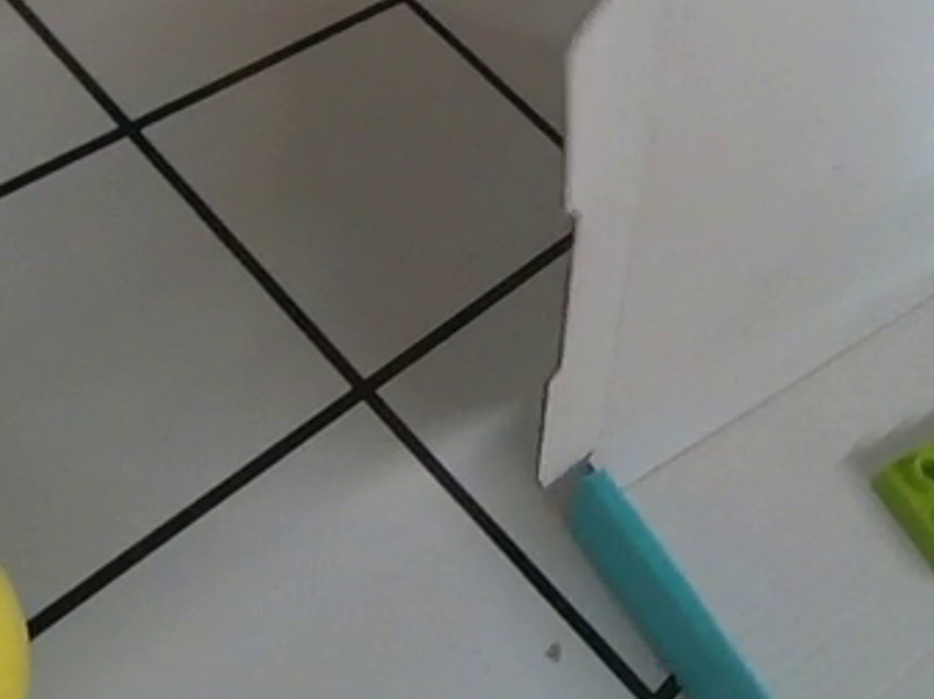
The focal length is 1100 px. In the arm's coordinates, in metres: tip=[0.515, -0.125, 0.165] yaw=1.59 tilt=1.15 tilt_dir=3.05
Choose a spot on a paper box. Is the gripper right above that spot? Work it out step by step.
Paper box: pixel (916, 6)
Going straight down, the gripper lands: below the picture
Gap right in the picture ≈ 0.084 m
Gap up in the picture ≈ 0.142 m
Picture right, in the arm's axes = (cos(yaw), sin(yaw)) = (cos(1.59), sin(1.59)) = (-0.019, 1.000)
Picture up, in the arm's axes = (-sin(yaw), cos(yaw)) = (-1.000, -0.019)
Move = gap right × picture right + gap up × picture up = 0.084 × (-0.019, 1.000) + 0.142 × (-1.000, -0.019) = (-0.144, 0.081) m
New position = tip + move = (0.515, -0.125) + (-0.144, 0.081) = (0.371, -0.044) m
Length of the move = √((-0.144)² + 0.081²) = 0.165 m
Lined up (within 0.02 m)? 0.165 ≥ 0.02, so no
